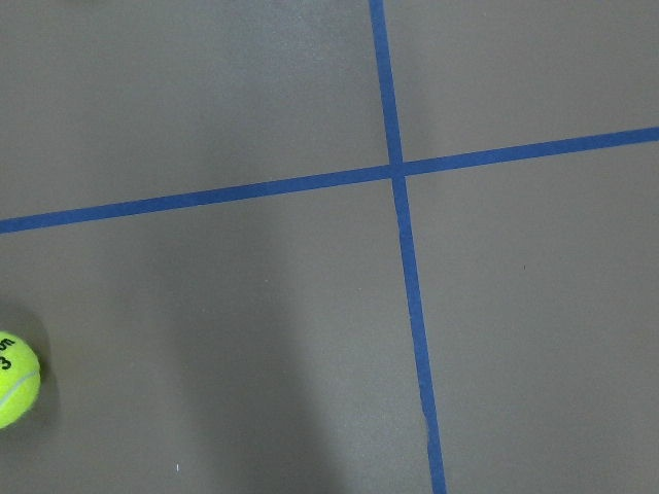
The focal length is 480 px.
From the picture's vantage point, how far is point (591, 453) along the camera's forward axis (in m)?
0.355

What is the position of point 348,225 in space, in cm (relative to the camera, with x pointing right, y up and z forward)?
(1.4, 1.4, 35.3)

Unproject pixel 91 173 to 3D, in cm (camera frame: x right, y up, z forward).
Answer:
(-17.8, 5.4, 35.4)

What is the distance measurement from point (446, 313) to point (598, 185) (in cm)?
14.6

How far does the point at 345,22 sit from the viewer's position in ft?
1.142

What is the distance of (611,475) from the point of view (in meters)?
0.355

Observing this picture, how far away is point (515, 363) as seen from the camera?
13.93 inches

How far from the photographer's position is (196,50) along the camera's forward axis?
1.150 ft

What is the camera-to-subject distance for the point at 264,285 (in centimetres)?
35.5

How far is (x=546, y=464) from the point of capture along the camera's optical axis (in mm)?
356

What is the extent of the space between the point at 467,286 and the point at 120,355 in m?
0.265

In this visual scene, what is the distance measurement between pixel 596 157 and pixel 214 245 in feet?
0.949

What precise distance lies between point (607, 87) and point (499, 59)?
81 mm

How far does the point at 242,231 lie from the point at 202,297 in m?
0.059

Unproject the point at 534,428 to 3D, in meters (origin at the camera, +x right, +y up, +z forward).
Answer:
(0.154, -0.137, 0.355)

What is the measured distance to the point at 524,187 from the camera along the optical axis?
35.0 cm

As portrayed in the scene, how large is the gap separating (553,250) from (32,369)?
0.381 m

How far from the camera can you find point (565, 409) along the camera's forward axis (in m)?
0.354
